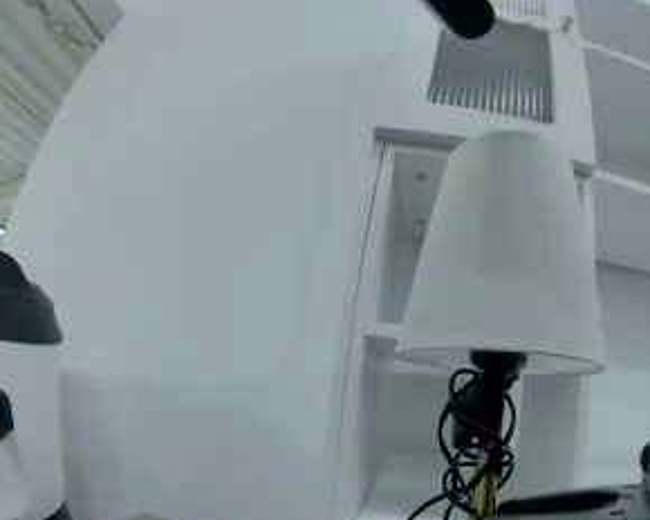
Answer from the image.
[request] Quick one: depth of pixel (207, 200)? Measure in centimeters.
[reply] 77.8cm from the camera.
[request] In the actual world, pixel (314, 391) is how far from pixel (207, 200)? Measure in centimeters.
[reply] Close to 46.7cm.
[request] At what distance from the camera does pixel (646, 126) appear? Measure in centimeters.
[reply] I'd estimate 51.9cm.
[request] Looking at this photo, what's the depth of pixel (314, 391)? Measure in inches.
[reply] Around 22.0in.
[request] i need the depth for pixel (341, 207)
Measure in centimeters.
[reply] Close to 68.6cm.
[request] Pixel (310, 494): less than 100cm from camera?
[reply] Yes
